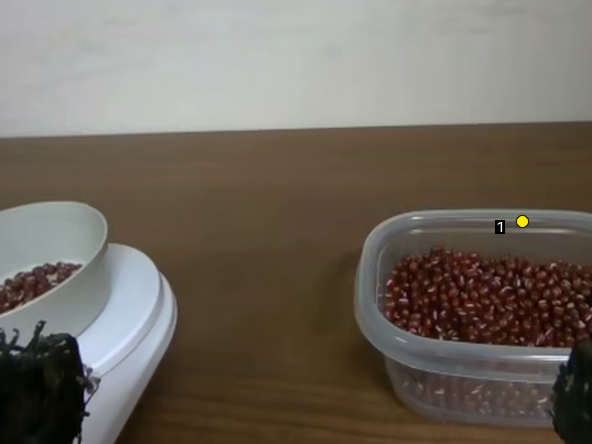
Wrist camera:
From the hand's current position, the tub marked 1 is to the right.
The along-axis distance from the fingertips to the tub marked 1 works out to 19.4 centimeters.
